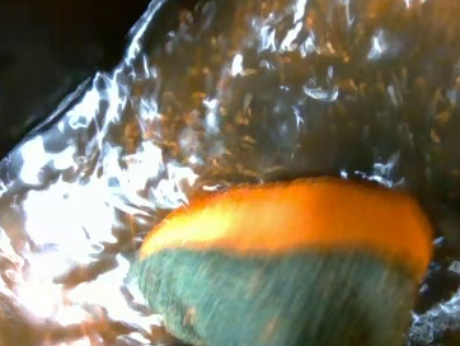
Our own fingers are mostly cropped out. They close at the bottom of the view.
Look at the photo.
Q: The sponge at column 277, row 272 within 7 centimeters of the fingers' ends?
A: Yes
